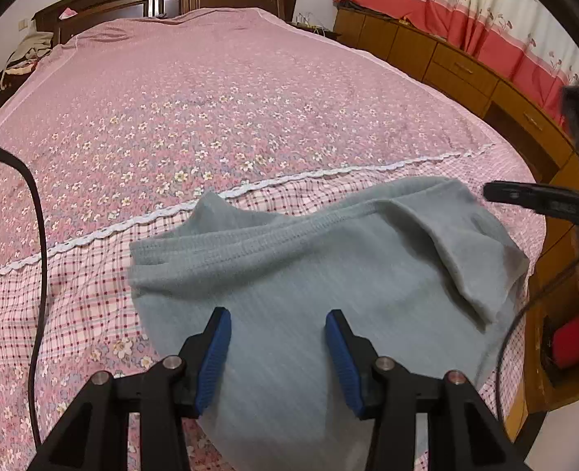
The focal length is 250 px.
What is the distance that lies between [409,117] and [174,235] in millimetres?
411

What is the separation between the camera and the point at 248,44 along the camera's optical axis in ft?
1.822

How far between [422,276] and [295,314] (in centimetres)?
9.5

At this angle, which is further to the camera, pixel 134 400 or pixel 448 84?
pixel 448 84

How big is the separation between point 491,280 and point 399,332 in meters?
0.108

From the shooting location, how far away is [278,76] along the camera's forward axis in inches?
14.58

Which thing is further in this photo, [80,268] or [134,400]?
[80,268]

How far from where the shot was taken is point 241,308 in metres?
0.122

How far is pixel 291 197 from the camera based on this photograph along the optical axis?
19.1 centimetres

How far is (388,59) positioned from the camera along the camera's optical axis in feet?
4.953

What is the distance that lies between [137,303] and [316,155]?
7.69 inches

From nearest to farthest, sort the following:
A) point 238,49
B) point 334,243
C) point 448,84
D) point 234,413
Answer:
point 234,413, point 334,243, point 238,49, point 448,84

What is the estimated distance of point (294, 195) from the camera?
0.631 ft

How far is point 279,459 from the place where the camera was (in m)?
0.083

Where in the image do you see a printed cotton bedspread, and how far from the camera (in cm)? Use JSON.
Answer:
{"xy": [204, 105], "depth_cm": 26.5}

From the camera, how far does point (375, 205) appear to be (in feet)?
0.573

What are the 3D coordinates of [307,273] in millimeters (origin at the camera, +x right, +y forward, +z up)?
(10, 138, -21)

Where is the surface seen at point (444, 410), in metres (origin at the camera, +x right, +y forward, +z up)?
(0.051, 0.054, -0.054)
